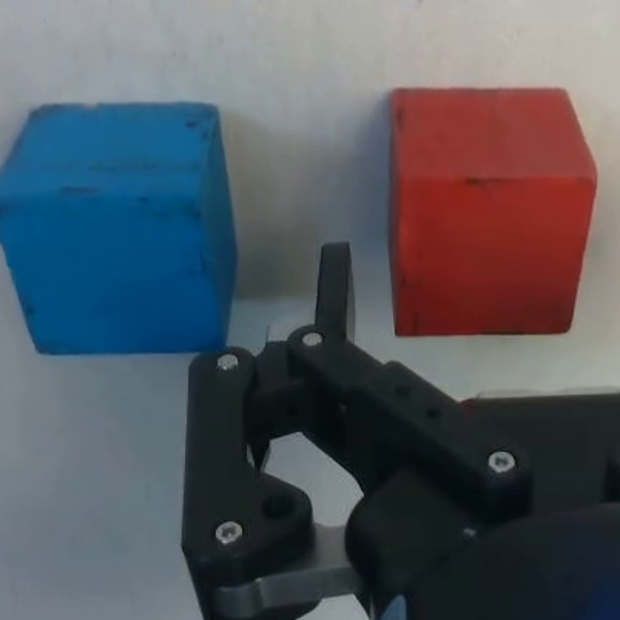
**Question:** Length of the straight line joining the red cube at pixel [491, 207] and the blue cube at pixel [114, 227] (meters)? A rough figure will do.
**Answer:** 0.09

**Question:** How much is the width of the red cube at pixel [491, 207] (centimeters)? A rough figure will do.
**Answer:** 5

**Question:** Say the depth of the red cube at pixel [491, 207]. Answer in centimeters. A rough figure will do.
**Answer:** 23

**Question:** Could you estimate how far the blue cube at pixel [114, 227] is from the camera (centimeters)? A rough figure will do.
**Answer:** 23

